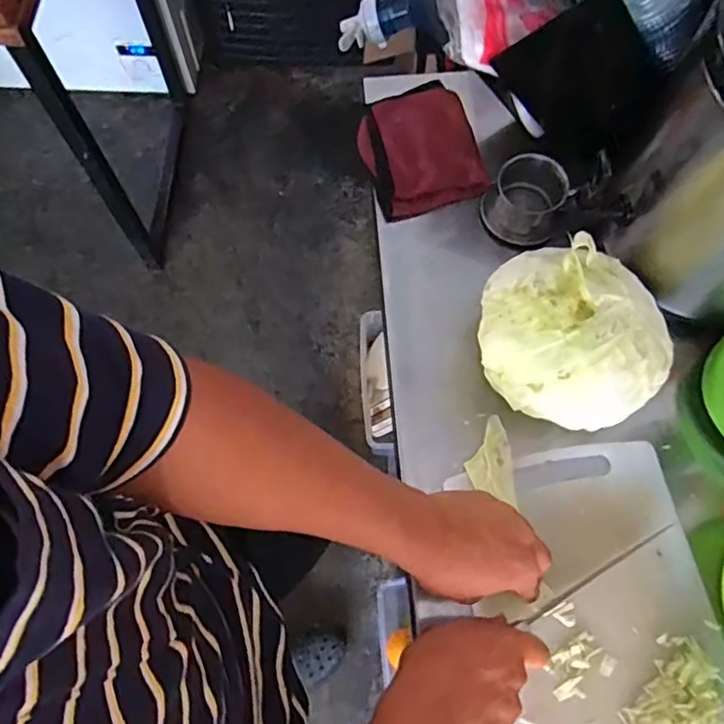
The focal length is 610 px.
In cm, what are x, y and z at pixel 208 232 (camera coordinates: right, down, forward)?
(-39.3, -33.3, 156.4)

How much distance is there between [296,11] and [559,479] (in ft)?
4.91

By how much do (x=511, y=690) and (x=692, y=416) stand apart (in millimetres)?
376

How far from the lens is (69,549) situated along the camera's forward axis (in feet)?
0.72

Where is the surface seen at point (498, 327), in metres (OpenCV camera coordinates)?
(0.120, -0.030, 0.537)

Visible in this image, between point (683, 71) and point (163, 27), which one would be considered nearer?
point (683, 71)

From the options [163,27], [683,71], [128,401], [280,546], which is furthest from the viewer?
[163,27]

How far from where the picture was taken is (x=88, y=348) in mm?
275

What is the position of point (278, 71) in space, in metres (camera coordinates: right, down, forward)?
(-0.240, -0.831, 1.739)

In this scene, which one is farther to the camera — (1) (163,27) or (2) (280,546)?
(1) (163,27)

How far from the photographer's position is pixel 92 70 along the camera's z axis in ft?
5.23

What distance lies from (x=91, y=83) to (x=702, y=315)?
5.348ft

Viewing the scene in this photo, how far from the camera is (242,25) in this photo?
1637 millimetres

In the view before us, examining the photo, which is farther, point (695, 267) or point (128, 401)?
point (695, 267)

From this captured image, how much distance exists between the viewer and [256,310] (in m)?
1.54

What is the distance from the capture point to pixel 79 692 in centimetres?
23.6

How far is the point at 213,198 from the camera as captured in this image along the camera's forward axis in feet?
5.31

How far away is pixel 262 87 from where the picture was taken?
1.75 m

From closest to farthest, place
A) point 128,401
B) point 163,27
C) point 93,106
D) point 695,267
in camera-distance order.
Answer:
point 128,401, point 695,267, point 163,27, point 93,106

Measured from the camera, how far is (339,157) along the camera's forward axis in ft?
5.41

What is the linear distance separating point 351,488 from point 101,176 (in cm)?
95.9

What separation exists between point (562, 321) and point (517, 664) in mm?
274

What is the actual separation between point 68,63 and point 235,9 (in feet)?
1.48
